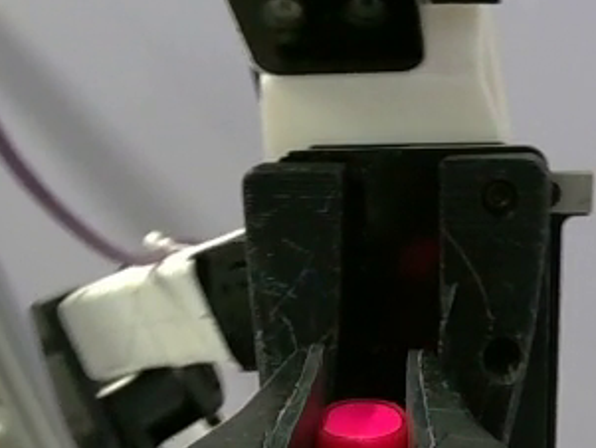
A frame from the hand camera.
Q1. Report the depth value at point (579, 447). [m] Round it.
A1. Approx. 0.75 meters.

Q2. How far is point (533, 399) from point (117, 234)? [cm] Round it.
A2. Approx. 60 centimeters.

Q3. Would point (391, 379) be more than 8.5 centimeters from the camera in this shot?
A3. Yes.

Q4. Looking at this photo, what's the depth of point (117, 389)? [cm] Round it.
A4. Approx. 49 centimeters.

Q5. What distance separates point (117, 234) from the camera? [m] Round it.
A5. Approx. 0.72 meters.

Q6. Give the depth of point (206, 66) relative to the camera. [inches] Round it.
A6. Approx. 27 inches.

